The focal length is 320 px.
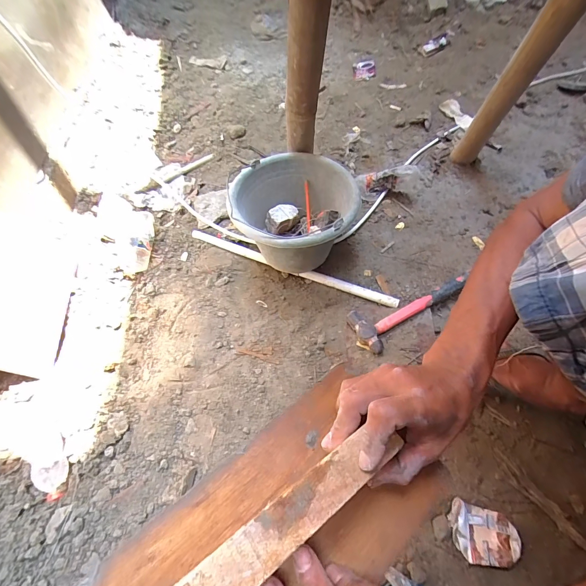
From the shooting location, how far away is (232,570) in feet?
0.688

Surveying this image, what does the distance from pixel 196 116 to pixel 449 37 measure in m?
0.889

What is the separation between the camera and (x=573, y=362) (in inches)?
10.56

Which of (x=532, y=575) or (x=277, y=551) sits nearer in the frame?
(x=277, y=551)

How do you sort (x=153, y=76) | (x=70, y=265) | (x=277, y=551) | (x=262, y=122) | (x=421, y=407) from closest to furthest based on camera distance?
(x=277, y=551)
(x=421, y=407)
(x=70, y=265)
(x=262, y=122)
(x=153, y=76)

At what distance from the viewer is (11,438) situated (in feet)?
1.731

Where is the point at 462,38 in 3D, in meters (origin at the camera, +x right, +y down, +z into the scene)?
(0.571, -0.858, 1.073)

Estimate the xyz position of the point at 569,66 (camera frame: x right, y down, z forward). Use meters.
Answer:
(0.832, -0.682, 0.958)

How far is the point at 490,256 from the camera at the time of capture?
0.381m

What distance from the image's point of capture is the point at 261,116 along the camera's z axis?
96.4 centimetres

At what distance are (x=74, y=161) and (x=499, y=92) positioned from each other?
1.019m

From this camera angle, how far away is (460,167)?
815mm

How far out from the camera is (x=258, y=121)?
958 mm

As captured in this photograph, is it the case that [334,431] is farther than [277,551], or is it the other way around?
[334,431]

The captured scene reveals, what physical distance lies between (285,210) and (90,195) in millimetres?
553

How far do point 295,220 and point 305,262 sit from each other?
11.1 cm

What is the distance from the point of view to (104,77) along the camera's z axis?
99.5 cm

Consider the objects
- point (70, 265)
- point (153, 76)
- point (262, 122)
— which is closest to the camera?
point (70, 265)

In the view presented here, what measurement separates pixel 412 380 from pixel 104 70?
1.273m

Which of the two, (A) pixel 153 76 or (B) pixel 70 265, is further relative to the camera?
(A) pixel 153 76

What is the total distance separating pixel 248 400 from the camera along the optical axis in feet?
2.011

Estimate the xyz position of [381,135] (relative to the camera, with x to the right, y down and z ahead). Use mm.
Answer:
(259, -460, 929)

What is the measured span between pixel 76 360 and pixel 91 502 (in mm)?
271
